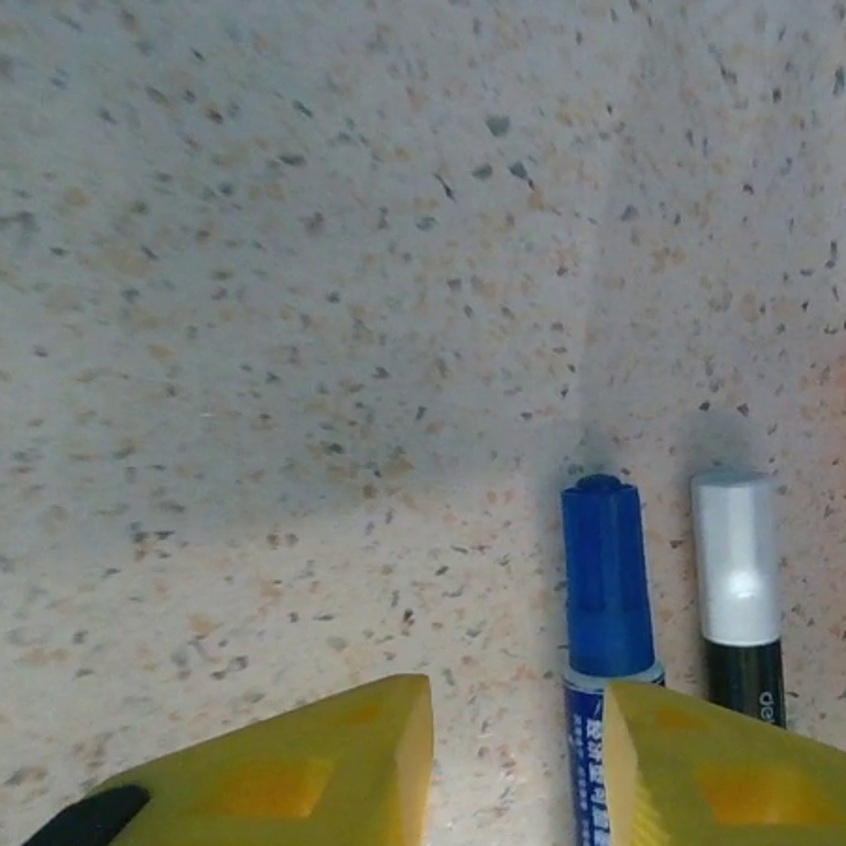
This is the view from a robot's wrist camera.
Which of the two gets the larger horizontal pixel coordinate, the white cap at pixel 734,501 or the blue cap at pixel 601,507? The white cap.
Someone sharing the camera's viewpoint is told to glance toward the blue cap at pixel 601,507. With 12 o'clock straight ahead, should they glance nearer 9 o'clock or 3 o'clock? 3 o'clock.
Compared with the spot now at the image centre, does the white cap at pixel 734,501 slip out of the picture later or earlier when the camera turns right? Later.
